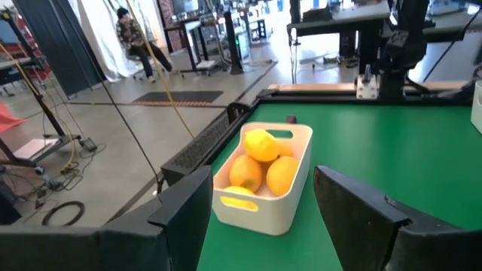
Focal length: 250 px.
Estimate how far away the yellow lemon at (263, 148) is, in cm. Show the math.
Physical span: about 6.7 cm
Edge pixels: (247, 131), (274, 159)
Span in pixels = sqrt((274 - 247)^2 + (159 - 131)^2) = 39 px
Depth = focal length * physical span / span in pixels = 250 * 6.7 / 39 = 42.9 cm
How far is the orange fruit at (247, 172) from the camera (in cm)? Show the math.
Physical span: about 5.5 cm
Edge pixels: (231, 168), (262, 176)
Span in pixels = sqrt((262 - 231)^2 + (176 - 168)^2) = 32 px
Depth = focal length * physical span / span in pixels = 250 * 5.5 / 32 = 43.0 cm
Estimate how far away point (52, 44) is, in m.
3.962
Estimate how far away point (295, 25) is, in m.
1.190
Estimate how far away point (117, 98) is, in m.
4.039
